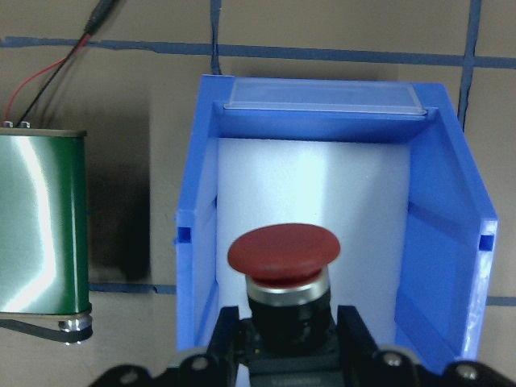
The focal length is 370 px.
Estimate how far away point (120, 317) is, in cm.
39.5
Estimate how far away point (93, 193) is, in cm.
37.2
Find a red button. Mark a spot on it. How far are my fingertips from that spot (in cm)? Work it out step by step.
Where the fingertips would meet: at (287, 328), depth ≈ 16.0 cm
Red button: at (285, 254), depth ≈ 13.5 cm
Forward = object depth - fingertip depth = 13.5 - 16.0 = -2.5 cm
Right of the fingertips ≈ -0.2 cm
Down from the fingertips ≈ -3.6 cm
Straight-line distance = √(forward² + right² + down²) = √((-2.5)² + (-0.2)² + (-3.6)²) = 4.4 cm
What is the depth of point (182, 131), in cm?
36.2
